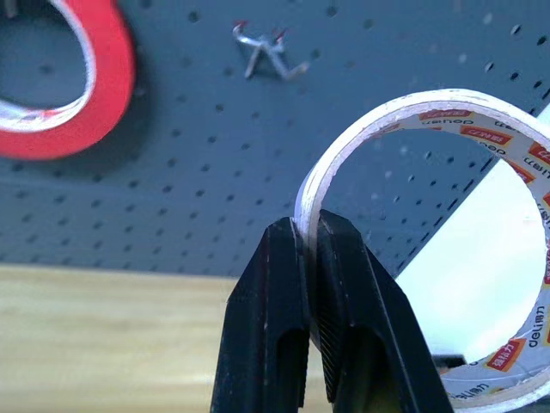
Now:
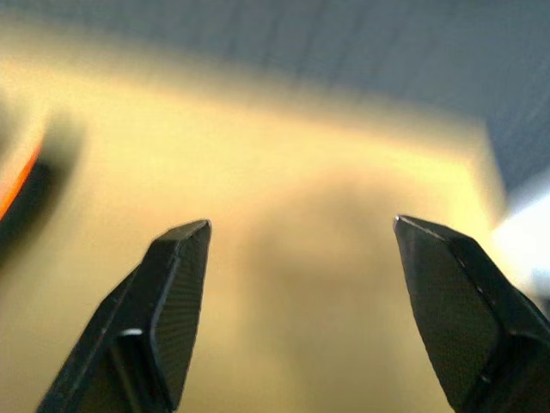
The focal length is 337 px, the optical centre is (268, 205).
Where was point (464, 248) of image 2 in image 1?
on the gripper
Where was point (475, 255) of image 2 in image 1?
on the gripper
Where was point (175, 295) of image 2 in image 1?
on the gripper
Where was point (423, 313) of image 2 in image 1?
on the gripper
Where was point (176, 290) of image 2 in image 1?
on the gripper
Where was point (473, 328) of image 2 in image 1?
on the gripper
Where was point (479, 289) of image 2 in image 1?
on the gripper
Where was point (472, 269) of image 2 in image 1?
on the gripper
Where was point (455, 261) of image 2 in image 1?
on the gripper
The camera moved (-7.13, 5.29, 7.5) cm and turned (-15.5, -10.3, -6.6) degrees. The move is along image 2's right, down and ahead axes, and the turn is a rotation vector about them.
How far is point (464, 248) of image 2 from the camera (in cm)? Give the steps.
Match in image 1: it moves with the camera, so can't triangulate
Depth by eye ≈ 7.3 cm
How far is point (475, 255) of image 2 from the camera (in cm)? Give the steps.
Match in image 1: it moves with the camera, so can't triangulate
Depth by eye ≈ 7.1 cm
